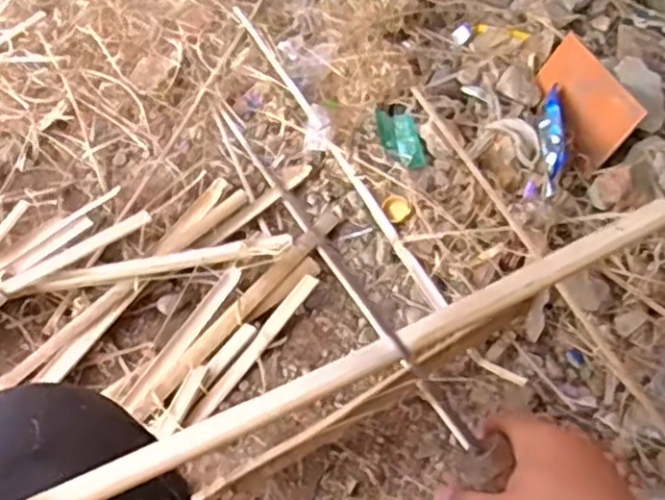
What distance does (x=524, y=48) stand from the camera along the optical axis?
118.1 centimetres

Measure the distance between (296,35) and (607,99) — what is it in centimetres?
51.4

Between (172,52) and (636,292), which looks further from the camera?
(172,52)

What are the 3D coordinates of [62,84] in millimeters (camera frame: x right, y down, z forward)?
(-439, -270, 1138)

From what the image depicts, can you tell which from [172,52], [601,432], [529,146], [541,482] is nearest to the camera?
[541,482]

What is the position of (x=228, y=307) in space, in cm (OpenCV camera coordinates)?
(-13.8, 7.5, 92.2)

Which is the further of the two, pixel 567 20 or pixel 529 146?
pixel 567 20

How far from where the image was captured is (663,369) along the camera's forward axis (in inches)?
33.99

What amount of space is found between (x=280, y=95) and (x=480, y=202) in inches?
14.60

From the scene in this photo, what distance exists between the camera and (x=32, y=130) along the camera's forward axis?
110.7 cm

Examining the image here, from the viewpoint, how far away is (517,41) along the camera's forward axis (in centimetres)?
119.8

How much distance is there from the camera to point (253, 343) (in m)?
0.894

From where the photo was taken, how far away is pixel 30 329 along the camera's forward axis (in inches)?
36.35

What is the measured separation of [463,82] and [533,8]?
292 millimetres

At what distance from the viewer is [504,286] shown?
0.446m

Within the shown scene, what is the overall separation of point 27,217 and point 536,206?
0.736 meters

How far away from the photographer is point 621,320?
3.007ft

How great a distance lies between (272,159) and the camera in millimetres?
1085

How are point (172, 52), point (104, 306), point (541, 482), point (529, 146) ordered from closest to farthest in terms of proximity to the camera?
1. point (541, 482)
2. point (104, 306)
3. point (529, 146)
4. point (172, 52)

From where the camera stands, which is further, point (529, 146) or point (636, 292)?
point (529, 146)

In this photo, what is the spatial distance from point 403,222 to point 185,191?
1.080 feet

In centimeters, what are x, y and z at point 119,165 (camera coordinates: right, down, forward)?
(-33.6, -13.3, 110.3)

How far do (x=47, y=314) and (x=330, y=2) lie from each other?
28.43 inches
